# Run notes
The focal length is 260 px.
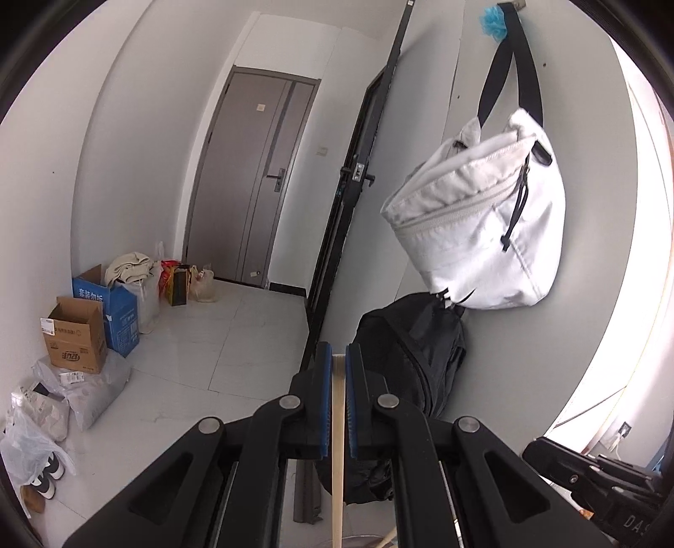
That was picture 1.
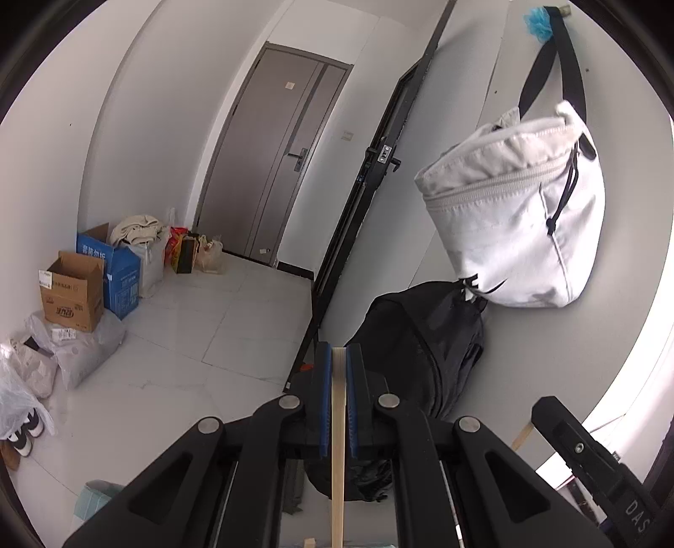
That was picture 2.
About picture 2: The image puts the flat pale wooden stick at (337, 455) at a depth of 10.6 cm.
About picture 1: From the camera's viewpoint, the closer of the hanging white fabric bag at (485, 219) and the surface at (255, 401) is the hanging white fabric bag at (485, 219).
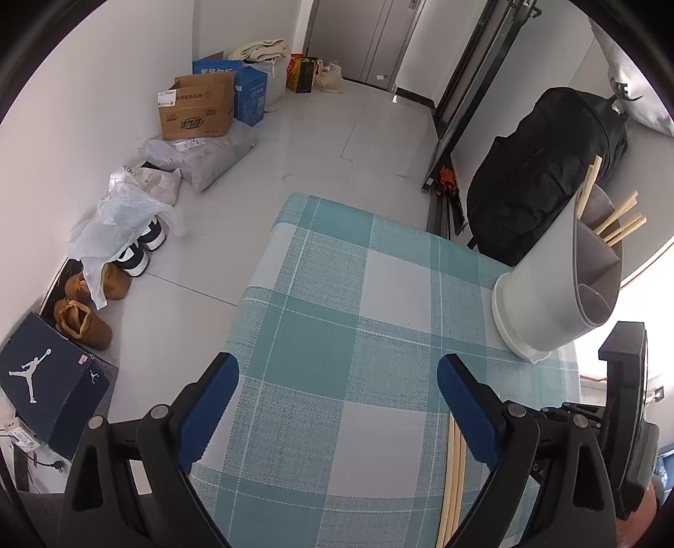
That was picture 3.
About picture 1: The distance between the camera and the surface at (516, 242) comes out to 23.7 cm.
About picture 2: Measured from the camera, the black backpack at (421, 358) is 31.3 cm away.
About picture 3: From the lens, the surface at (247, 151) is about 90.9 cm away.
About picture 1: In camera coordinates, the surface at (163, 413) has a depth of 76.6 cm.
